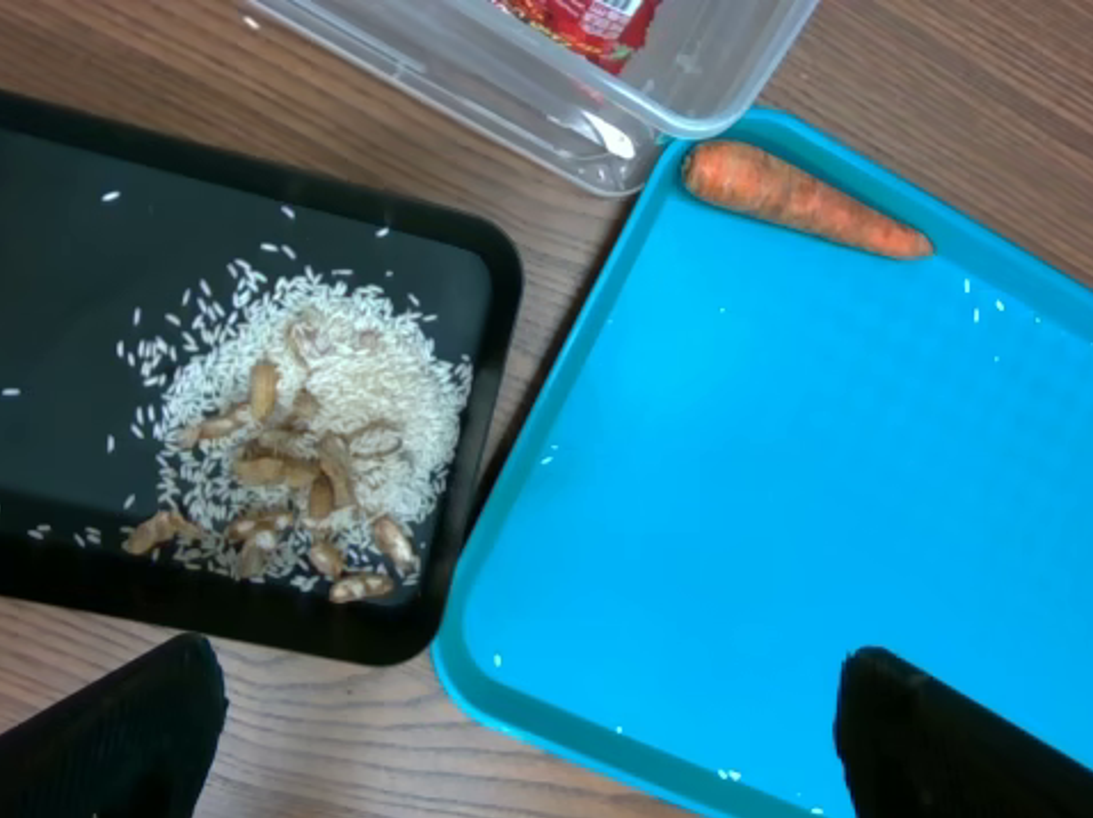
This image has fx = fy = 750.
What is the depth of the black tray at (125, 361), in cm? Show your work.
Physical size ~ 19.7 cm
Endpoints: (80, 605), (167, 138)
Size in pixels = sqrt((167 - 80)**2 + (605 - 138)**2) = 475 px
Distance = focal length * physical size / size in pixels = 750 * 19.7 / 475 = 31.1 cm
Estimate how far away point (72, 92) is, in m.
0.301
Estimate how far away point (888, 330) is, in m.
0.348
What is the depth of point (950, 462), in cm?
36.0
